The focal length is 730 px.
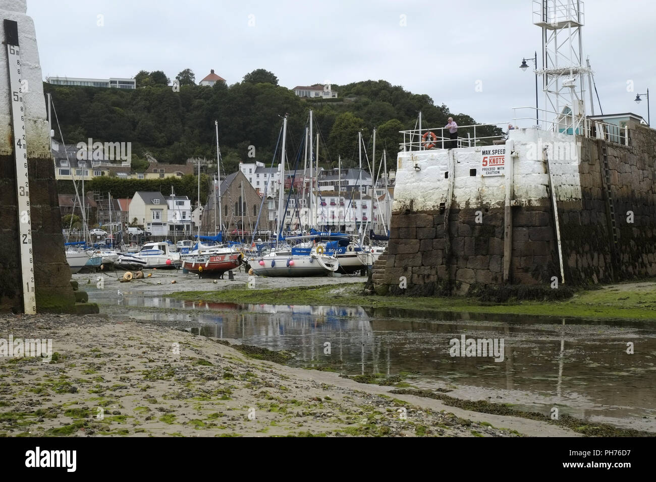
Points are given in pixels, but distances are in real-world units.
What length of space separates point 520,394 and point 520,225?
15.1m

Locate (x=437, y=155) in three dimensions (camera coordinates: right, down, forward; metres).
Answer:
(4.44, -3.48, 29.69)

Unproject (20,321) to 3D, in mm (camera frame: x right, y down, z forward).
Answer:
(-6481, 1696, 15461)

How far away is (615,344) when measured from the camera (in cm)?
1819

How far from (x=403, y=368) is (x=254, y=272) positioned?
37.7 metres

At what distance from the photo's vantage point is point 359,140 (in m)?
73.5

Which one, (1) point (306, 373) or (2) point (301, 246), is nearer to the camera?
(1) point (306, 373)

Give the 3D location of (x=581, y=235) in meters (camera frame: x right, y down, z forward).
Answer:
(9.90, -0.23, 28.66)

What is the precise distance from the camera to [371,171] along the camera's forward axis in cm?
6969

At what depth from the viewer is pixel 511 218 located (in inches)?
1072

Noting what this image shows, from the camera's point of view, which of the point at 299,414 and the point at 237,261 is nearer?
the point at 299,414

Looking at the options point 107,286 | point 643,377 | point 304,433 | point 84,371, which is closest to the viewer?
point 304,433

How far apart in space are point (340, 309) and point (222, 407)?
19.5 meters

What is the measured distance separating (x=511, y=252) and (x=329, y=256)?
83.0 feet

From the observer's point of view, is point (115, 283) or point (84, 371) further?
point (115, 283)

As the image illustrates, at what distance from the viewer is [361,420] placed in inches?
362

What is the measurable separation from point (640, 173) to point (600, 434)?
27.6 metres

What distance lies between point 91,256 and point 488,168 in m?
44.7

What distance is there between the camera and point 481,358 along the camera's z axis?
16.6 m

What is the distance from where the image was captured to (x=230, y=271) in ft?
178

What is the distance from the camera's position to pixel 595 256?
1156 inches

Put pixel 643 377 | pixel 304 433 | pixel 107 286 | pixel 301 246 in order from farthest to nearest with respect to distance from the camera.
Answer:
pixel 301 246
pixel 107 286
pixel 643 377
pixel 304 433

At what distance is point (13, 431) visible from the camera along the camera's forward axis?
7496 mm
